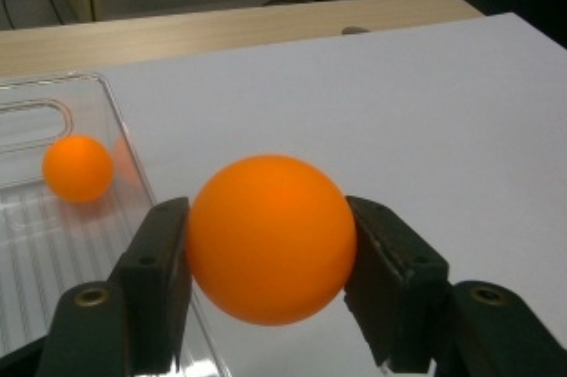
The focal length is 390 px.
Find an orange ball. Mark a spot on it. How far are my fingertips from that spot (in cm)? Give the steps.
Where the fingertips would meet: at (262, 231), depth ≈ 11.4 cm
Orange ball: at (76, 164), depth ≈ 22.3 cm
Ahead = object depth − fingertip depth = 22.3 − 11.4 = 10.9 cm
Right of the fingertips ≈ -9.6 cm
Down from the fingertips ≈ -3.1 cm
Total distance = √(ahead² + right² + down²) = √(10.9² + (-9.6)² + (-3.1)²) = 14.9 cm
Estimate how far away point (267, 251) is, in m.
0.072
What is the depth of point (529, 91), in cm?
42.3
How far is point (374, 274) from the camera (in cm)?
7.2
